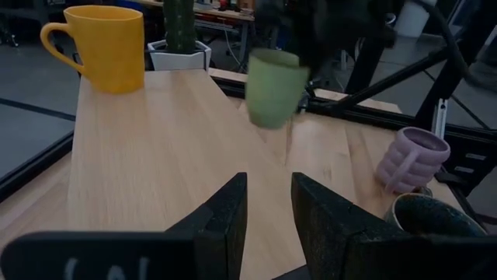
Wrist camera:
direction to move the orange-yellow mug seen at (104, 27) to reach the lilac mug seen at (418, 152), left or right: right
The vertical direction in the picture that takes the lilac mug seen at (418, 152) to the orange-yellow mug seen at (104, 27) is up.
